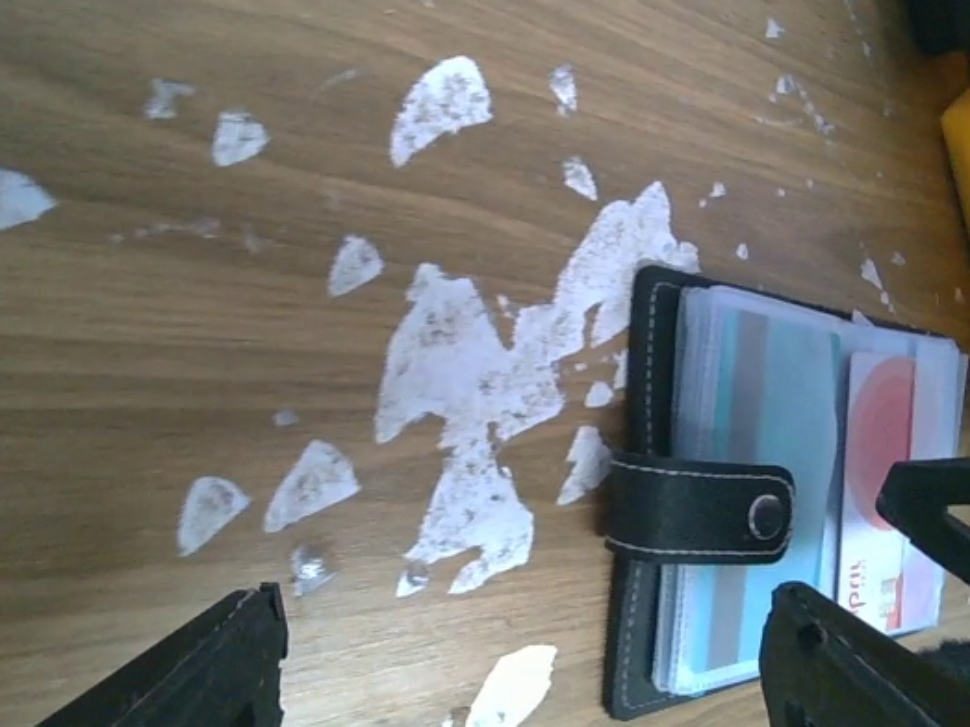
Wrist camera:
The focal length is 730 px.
To protect a centred gripper from the strap at 703,509, on which side should a bumper pad go, left or right?

Right

Counting objects from the left edge of the photo, would the red disc at 880,418 be counted before the strap at 703,509?

No

Which side of the gripper, from the camera's view, would an incorrect description put the red disc at 880,418 on, right or left?

Left

